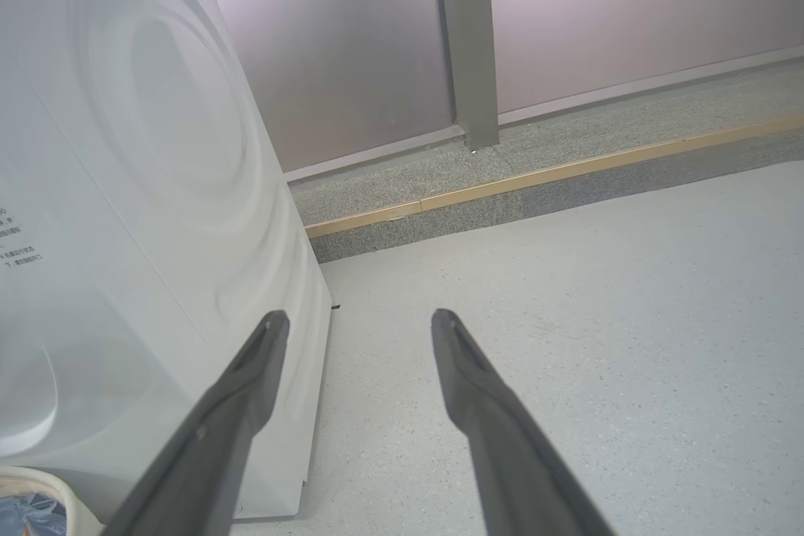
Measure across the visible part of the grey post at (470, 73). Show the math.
Actual size ≈ 12.4 cm
Edge pixels: (451, 75), (495, 72)
Size in pixels = √((495 − 451)² + (75 − 72)²) = 44 px
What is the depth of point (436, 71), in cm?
107.7
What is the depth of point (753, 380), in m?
0.45
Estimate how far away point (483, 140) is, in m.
1.03
